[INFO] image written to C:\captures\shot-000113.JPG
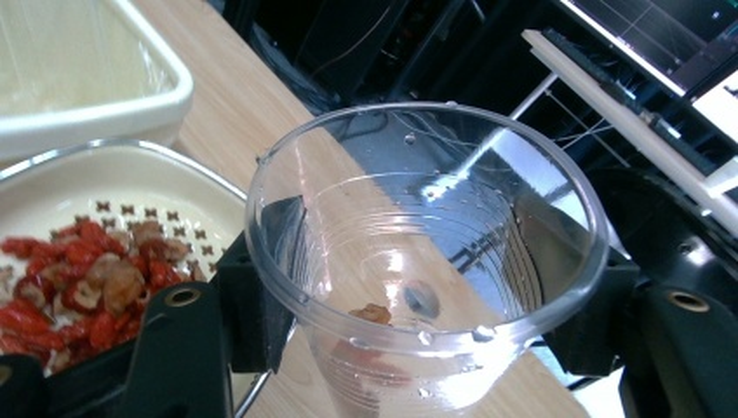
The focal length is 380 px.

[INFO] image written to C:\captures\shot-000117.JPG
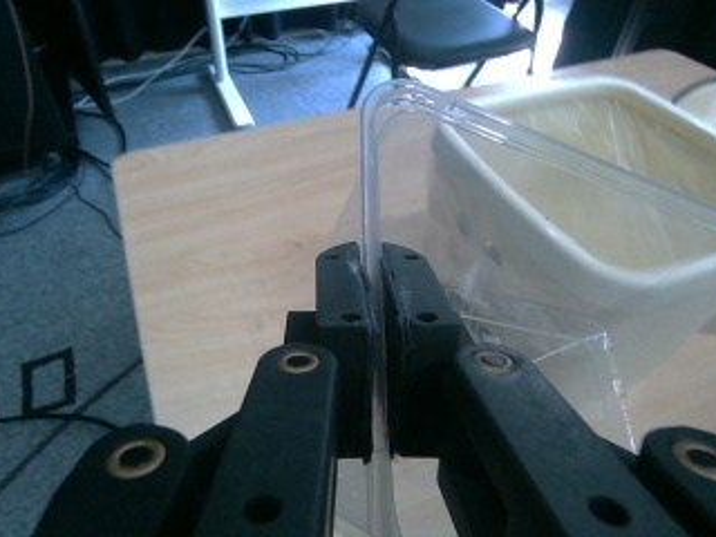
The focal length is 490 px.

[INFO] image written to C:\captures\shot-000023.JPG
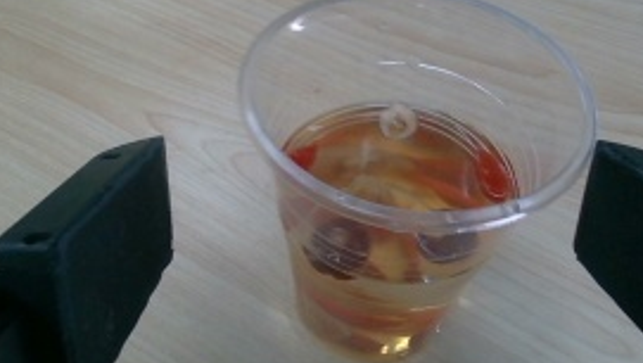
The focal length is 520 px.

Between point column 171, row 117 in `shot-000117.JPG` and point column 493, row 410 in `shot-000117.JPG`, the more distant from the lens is point column 171, row 117 in `shot-000117.JPG`.
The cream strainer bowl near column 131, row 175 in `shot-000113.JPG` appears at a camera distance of 20.7 cm.
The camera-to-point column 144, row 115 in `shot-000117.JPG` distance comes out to 173.4 cm.
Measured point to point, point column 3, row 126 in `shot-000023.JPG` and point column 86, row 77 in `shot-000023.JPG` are 4.2 cm apart.
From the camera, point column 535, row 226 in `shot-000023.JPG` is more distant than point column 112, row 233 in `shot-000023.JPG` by 12.0 cm.
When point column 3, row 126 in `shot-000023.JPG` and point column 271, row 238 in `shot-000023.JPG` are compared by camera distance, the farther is point column 3, row 126 in `shot-000023.JPG`.
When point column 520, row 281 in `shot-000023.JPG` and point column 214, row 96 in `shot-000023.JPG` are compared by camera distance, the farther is point column 214, row 96 in `shot-000023.JPG`.
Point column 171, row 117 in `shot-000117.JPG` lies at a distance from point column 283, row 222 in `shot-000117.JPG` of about 151.8 cm.
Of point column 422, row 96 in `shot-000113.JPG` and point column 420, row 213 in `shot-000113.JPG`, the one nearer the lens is point column 420, row 213 in `shot-000113.JPG`.
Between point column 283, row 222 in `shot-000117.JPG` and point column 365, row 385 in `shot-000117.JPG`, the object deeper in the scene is point column 283, row 222 in `shot-000117.JPG`.
